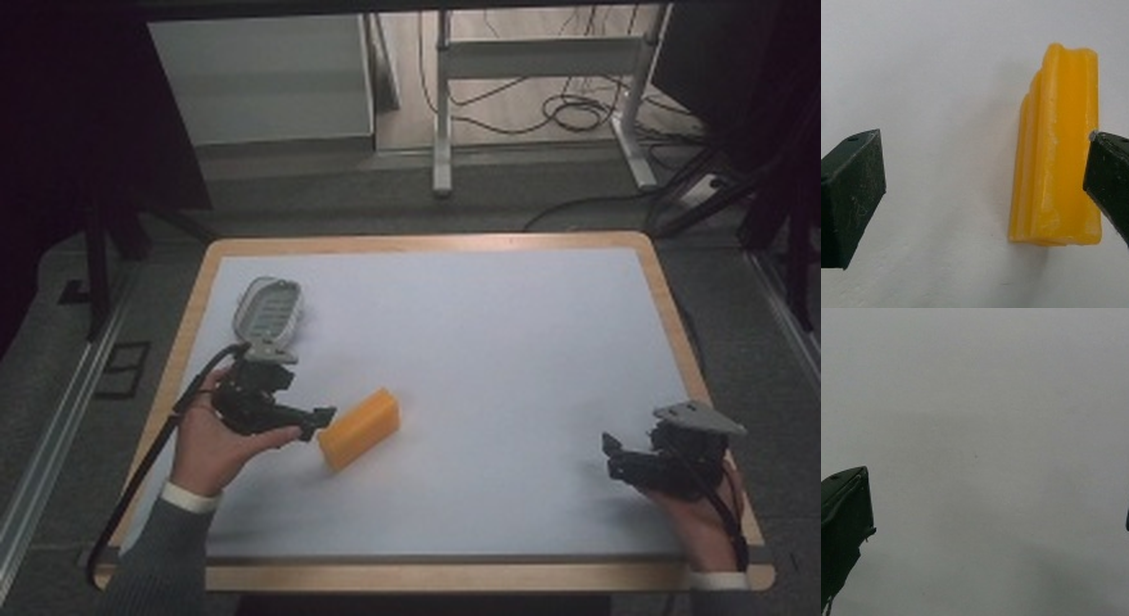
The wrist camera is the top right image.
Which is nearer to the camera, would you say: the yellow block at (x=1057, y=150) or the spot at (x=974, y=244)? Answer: the yellow block at (x=1057, y=150)
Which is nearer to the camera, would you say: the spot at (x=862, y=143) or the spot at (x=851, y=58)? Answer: the spot at (x=862, y=143)
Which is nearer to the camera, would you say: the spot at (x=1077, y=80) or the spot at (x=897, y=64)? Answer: the spot at (x=1077, y=80)
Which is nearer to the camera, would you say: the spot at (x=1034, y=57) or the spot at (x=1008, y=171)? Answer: the spot at (x=1008, y=171)
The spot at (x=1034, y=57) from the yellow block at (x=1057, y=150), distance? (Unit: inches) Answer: 5.1 in
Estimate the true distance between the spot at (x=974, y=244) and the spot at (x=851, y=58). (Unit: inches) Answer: 6.9 in
